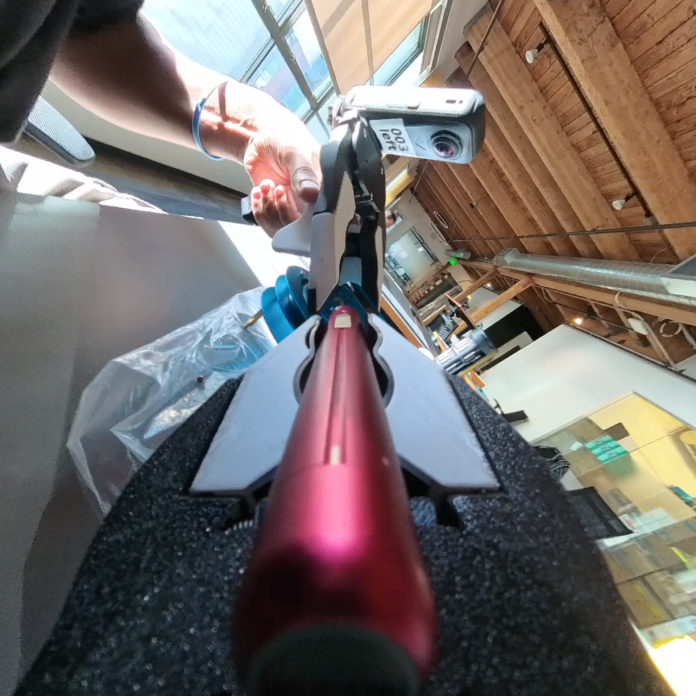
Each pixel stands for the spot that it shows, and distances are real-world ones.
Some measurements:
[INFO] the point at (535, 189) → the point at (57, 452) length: 6.404 metres
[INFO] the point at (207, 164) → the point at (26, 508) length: 2.888 metres
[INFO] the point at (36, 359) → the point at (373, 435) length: 0.157 metres
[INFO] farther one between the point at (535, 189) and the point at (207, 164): The point at (535, 189)
